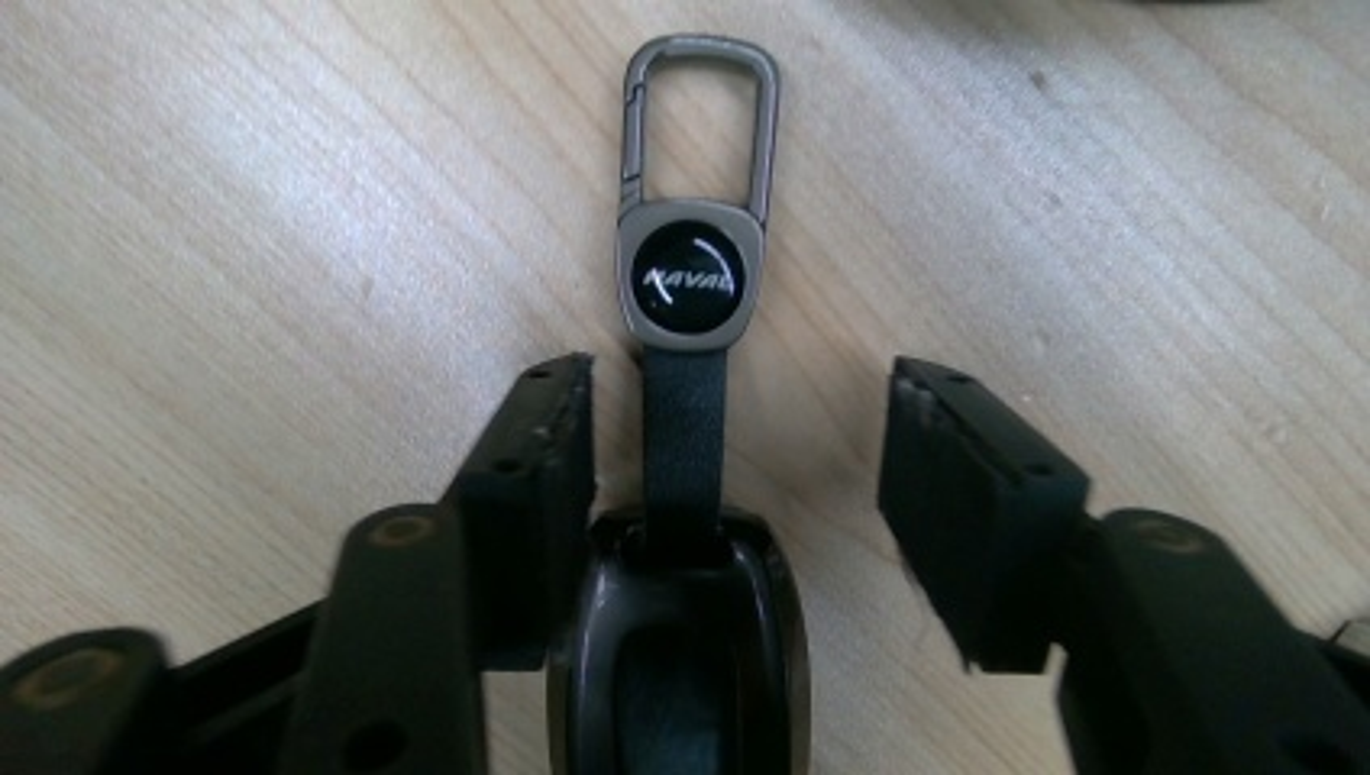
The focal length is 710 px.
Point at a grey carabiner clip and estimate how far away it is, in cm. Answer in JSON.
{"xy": [693, 240], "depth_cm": 9.2}
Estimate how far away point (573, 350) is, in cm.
11.0
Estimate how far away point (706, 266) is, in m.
0.09
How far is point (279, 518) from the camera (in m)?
0.12
